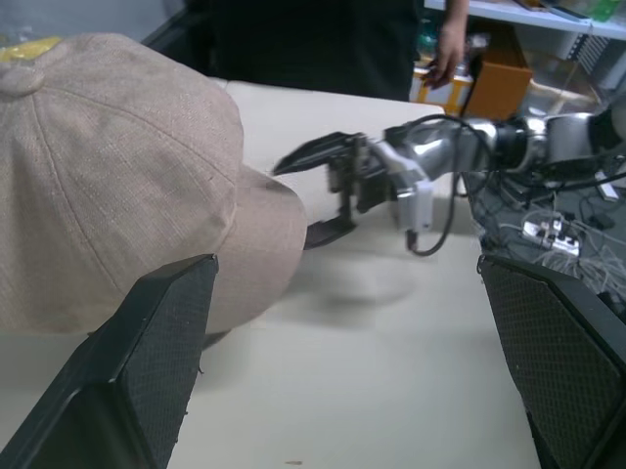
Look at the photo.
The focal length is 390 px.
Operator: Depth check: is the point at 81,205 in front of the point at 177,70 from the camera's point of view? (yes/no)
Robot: Yes.
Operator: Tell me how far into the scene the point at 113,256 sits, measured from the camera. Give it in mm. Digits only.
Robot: 187
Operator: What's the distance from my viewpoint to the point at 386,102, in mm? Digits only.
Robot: 739
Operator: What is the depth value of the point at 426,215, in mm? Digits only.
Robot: 305
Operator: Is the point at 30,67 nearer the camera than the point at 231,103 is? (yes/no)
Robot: Yes.
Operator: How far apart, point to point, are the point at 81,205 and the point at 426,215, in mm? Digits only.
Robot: 235
